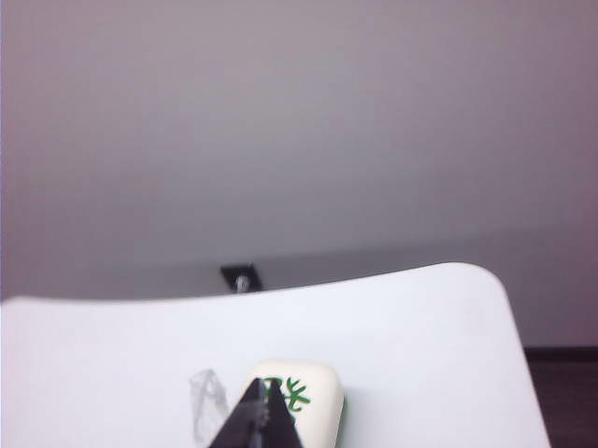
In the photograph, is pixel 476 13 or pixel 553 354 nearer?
pixel 476 13

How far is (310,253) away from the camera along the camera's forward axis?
0.93 m

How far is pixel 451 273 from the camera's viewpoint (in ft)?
1.58

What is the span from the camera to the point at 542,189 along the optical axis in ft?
2.48

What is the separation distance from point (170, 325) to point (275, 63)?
42.5 centimetres

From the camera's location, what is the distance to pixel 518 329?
1.00 meters

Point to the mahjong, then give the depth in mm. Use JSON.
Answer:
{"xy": [313, 392], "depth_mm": 340}

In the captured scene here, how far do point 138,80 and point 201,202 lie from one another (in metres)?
0.26

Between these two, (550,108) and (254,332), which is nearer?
(254,332)

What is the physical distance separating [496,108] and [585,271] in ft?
1.40

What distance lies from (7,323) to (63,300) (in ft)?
1.98

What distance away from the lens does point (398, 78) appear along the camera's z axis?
26.26 inches

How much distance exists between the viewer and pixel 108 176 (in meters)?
0.87

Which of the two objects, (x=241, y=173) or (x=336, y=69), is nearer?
(x=336, y=69)

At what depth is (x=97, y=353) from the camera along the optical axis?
52.8cm

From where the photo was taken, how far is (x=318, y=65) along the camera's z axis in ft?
2.20

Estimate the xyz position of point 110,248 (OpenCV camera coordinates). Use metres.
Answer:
(-0.457, 0.062, 1.008)

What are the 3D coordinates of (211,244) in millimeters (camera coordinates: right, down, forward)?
(-208, 48, 952)
